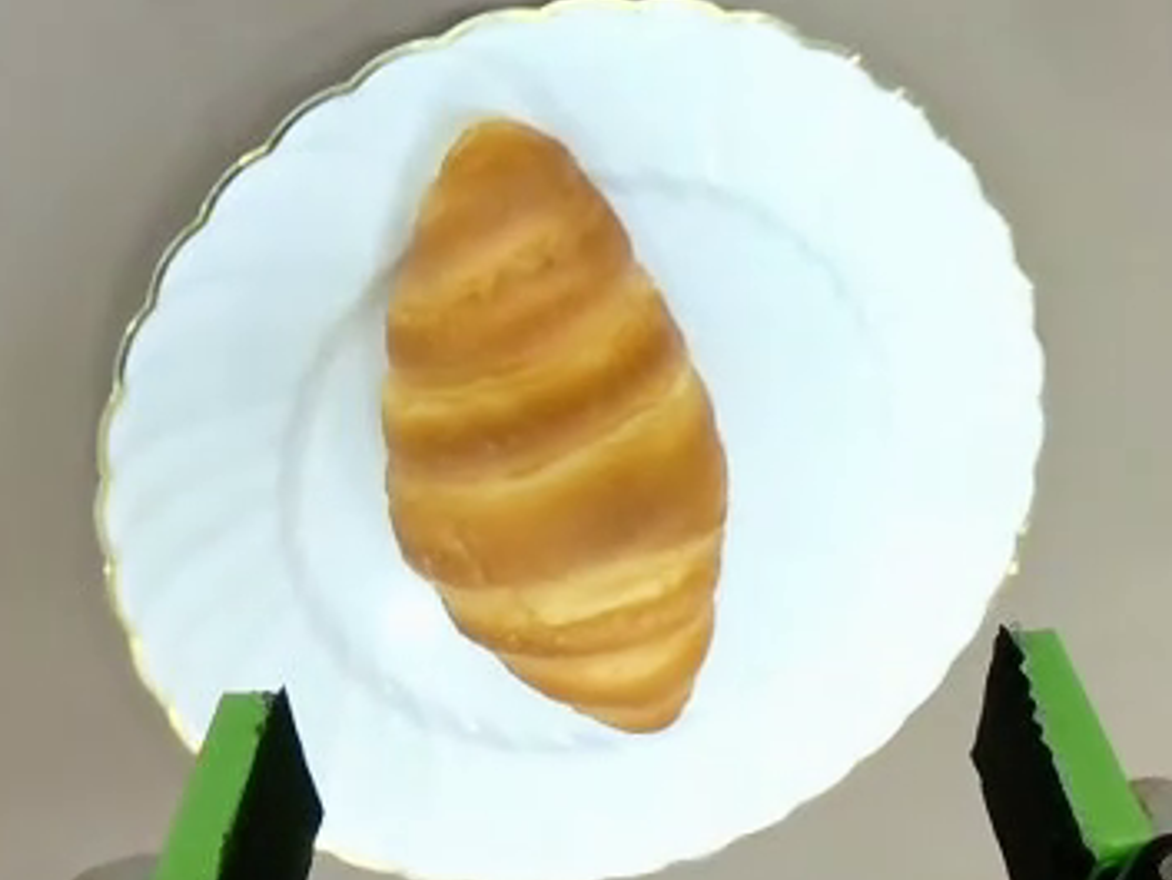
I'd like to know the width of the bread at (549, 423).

6.6 cm.

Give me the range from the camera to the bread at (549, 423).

22.2 cm.

